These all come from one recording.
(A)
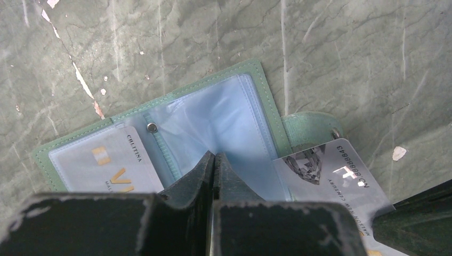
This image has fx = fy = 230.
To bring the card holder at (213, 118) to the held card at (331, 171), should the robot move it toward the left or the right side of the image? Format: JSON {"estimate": "right"}
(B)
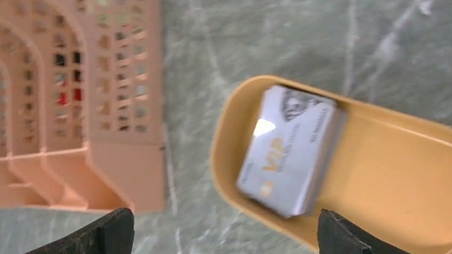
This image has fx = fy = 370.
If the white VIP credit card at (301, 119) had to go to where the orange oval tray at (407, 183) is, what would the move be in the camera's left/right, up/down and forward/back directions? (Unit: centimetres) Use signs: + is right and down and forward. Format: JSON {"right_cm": 6.9, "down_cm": 4.5, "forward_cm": -1.7}
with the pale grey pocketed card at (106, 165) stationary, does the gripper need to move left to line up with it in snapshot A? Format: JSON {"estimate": true}
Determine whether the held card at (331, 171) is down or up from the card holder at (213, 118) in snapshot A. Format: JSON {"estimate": "down"}
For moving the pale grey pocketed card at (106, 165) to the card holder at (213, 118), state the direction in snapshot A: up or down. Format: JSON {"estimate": "up"}
